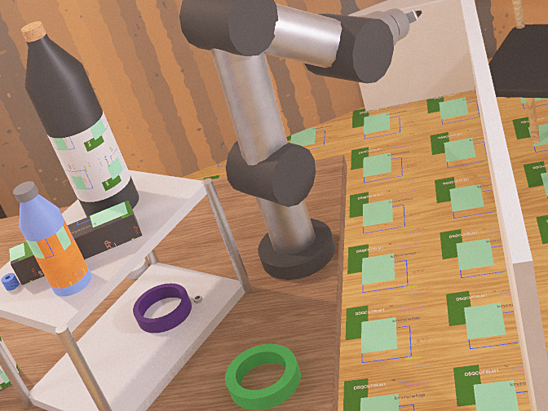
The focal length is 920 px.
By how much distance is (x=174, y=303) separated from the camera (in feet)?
5.007

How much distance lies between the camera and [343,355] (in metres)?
2.711

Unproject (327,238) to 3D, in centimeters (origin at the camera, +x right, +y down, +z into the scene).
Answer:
(8.9, 5.5, 152.8)

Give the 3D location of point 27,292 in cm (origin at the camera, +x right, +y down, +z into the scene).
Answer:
(-35.1, 12.4, 129.8)

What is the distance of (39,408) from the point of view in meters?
1.432

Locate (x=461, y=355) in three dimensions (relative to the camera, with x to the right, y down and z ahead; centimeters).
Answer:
(52.5, 41.8, 258.6)

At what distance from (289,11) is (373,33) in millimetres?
137

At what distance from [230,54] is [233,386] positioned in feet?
1.573

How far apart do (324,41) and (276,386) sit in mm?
511

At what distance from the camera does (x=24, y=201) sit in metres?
1.190

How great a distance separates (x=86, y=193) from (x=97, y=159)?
0.204ft

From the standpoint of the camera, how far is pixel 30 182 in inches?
47.40

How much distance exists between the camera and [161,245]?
171.1 centimetres

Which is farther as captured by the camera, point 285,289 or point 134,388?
point 285,289

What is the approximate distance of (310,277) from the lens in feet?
4.966

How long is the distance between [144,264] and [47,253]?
0.434m

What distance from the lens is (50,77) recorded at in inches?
49.80

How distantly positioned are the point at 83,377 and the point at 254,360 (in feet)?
0.857

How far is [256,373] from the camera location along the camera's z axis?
1.364 meters
